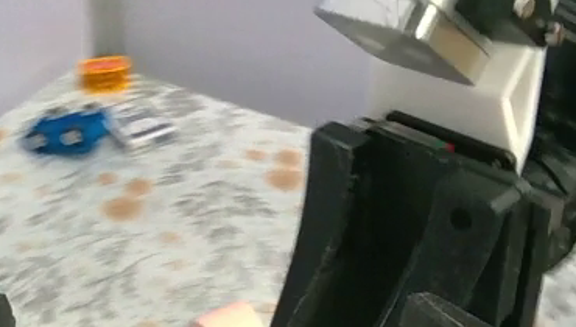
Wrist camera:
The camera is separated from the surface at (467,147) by 21.6 cm.
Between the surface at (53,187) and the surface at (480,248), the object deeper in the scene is the surface at (53,187).
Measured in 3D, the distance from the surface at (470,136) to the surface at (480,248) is 4.0 cm.
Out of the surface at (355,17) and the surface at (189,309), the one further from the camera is the surface at (189,309).
